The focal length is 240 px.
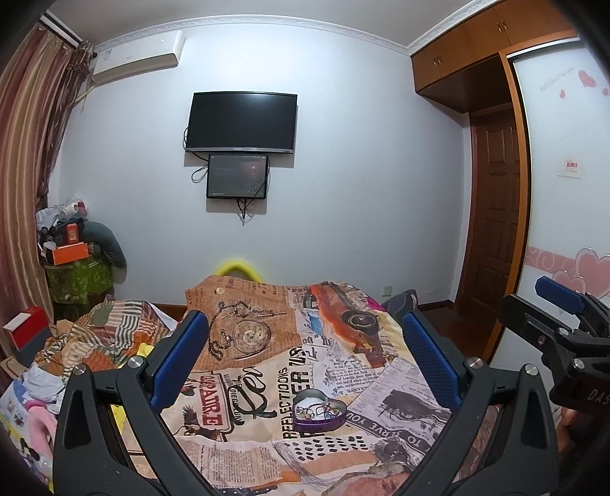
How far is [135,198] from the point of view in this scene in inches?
52.50

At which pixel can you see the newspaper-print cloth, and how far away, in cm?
[266,366], 51.5 cm

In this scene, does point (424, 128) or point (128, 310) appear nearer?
point (128, 310)

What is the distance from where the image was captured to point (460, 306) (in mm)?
1950

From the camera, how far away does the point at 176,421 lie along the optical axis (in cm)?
29.0

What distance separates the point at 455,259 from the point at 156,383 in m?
2.535

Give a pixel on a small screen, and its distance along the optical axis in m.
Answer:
[236, 176], 1.411 m

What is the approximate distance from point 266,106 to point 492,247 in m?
2.144

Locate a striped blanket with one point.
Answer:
(111, 332)

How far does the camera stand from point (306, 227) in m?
1.648

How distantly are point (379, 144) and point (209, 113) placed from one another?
1265 mm

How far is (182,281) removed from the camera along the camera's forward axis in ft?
4.990

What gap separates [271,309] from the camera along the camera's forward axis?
2.686 feet

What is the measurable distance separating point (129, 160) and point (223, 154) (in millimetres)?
763

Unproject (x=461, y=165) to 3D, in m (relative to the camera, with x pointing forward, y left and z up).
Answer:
(1.846, -1.542, 0.798)

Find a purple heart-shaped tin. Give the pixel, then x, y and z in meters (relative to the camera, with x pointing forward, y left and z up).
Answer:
(319,411), at (0.347, -0.024, -0.300)

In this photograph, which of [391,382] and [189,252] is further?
[189,252]

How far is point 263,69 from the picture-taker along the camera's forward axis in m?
1.349

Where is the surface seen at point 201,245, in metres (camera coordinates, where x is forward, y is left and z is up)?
(1.511, 0.724, 0.002)

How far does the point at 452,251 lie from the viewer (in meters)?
2.007

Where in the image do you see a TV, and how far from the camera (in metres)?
(241, 123), 1.351 metres

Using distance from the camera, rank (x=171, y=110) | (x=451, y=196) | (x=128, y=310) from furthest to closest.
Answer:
(x=451, y=196), (x=171, y=110), (x=128, y=310)
